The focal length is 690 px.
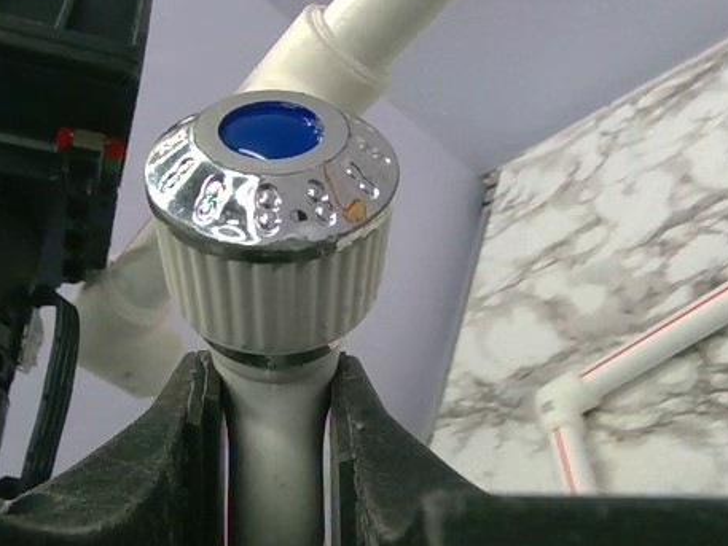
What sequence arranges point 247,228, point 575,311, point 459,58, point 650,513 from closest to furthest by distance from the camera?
point 650,513, point 247,228, point 575,311, point 459,58

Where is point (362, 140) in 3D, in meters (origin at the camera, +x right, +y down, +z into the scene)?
(-0.001, -0.020, 0.105)

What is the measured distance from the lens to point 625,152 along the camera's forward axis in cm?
72.2

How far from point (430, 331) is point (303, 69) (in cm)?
63.4

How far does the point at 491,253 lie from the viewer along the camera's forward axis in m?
0.801

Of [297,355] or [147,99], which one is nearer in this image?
[297,355]

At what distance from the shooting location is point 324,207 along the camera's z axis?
96mm

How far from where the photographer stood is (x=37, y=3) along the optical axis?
0.202 meters

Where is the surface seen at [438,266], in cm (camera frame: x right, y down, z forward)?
(8.8, -0.8, 85.4)

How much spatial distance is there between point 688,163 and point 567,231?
0.418 feet

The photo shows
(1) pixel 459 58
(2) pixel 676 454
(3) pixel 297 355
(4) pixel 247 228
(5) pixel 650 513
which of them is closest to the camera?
(5) pixel 650 513

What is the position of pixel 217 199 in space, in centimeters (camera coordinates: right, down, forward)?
(-2.0, -1.0, 9.4)

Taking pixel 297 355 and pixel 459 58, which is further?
pixel 459 58

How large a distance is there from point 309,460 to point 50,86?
0.430ft

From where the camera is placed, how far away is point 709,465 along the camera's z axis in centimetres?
46.4

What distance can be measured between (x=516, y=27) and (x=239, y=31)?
0.997ft

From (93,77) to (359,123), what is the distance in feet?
0.368

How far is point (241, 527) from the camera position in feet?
0.406

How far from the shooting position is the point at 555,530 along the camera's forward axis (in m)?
0.034

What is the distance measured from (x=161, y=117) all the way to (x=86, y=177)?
0.503m

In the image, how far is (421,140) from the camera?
2.982ft

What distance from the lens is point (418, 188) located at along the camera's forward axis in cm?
87.6

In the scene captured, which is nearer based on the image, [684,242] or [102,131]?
[102,131]
